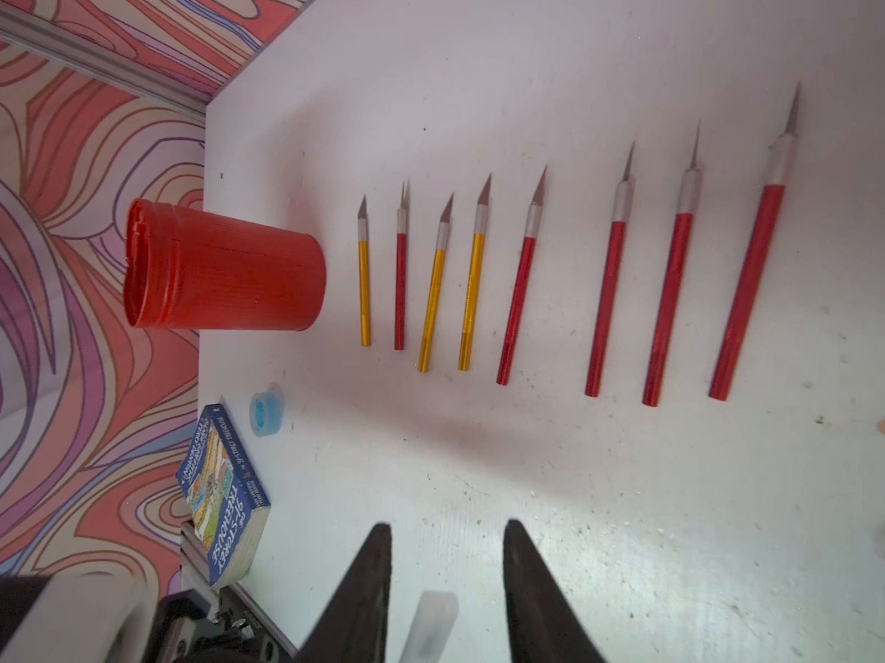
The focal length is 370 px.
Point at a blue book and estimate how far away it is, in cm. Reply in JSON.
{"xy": [222, 489], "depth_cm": 51.2}
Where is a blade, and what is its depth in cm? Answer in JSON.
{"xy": [794, 111], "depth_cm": 17.0}
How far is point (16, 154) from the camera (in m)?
0.535
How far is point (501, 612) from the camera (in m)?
0.262
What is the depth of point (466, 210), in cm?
28.8
